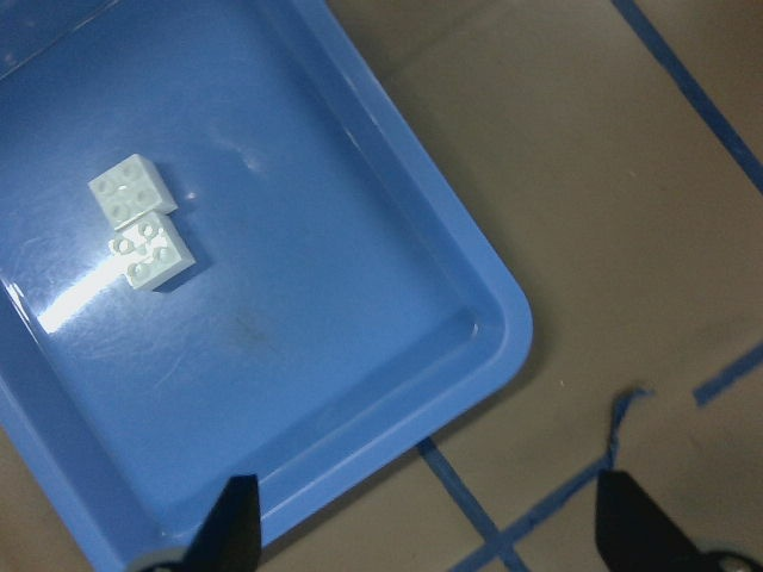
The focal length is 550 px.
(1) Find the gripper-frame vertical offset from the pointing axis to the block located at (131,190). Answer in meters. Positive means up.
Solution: 0.094
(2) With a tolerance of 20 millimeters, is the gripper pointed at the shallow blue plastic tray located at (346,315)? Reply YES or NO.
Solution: NO.
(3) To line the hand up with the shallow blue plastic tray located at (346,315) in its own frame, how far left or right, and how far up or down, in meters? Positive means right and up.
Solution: (-0.034, 0.024)
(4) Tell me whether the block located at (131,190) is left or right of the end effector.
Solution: left
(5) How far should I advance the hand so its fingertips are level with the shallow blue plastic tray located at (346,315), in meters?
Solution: 0.157
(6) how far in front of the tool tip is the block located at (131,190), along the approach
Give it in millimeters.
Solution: 153
